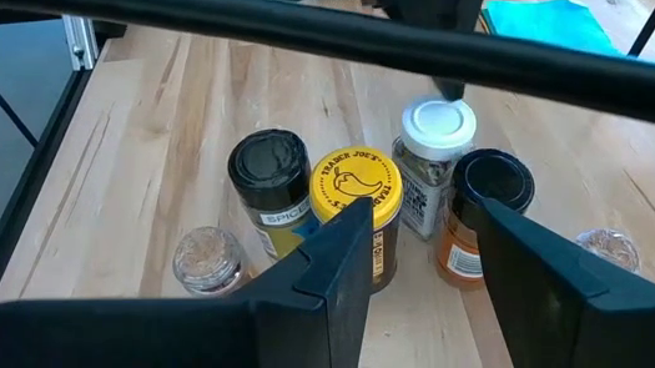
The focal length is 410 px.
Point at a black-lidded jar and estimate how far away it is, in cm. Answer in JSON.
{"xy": [270, 161], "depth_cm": 22.3}
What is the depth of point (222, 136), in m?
0.375
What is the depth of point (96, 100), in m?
0.403
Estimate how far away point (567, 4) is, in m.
0.495
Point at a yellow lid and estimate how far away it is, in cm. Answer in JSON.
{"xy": [354, 174], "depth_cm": 21.5}
